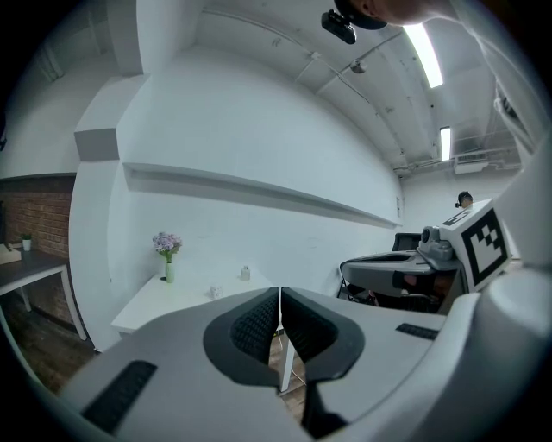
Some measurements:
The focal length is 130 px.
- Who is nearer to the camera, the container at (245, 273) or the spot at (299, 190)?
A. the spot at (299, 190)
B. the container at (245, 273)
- B. the container at (245, 273)
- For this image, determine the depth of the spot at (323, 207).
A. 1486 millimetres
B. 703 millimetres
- A. 1486 millimetres
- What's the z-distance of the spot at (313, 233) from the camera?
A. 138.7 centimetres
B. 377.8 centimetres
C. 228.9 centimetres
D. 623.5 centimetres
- A. 138.7 centimetres
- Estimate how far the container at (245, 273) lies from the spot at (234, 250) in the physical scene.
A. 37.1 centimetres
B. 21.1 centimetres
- B. 21.1 centimetres
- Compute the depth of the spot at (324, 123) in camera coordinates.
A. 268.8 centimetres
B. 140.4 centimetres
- B. 140.4 centimetres
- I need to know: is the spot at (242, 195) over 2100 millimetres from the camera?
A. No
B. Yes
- A. No
